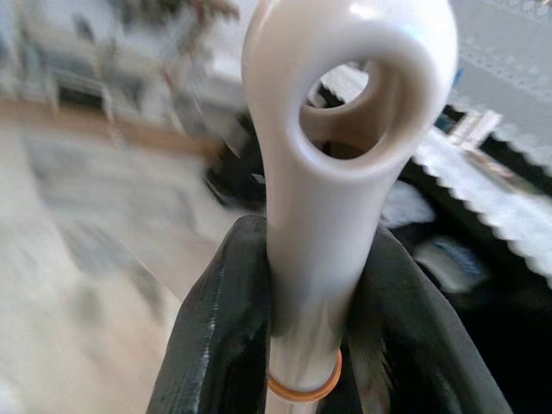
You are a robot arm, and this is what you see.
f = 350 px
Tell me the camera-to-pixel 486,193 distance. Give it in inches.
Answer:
About 41.9 in
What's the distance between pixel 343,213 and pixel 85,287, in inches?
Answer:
About 45.0 in
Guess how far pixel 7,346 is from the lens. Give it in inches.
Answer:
About 33.1 in
